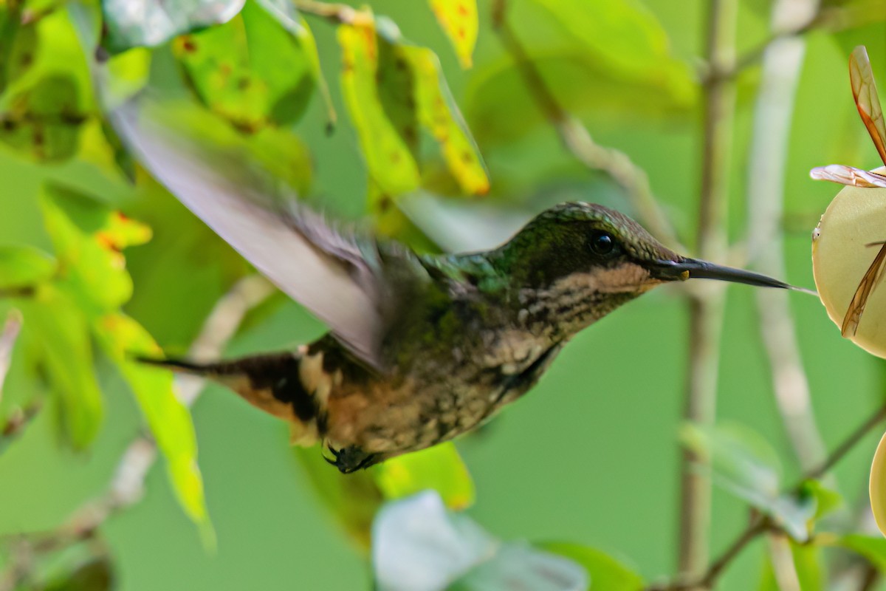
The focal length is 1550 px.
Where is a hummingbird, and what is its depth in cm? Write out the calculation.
Location: (409, 303)
Opposite edges: (128, 145), (797, 288)
Apparent size = sqrt((797 - 128)^2 + (288 - 145)^2) = 684 px
Real size ≈ 10.3 cm
Depth = focal length * real size / apparent size = 1550 * 10.3 / 684 = 23.3 cm
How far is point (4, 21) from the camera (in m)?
0.26
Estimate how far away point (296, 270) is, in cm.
21.8
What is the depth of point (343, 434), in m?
0.24
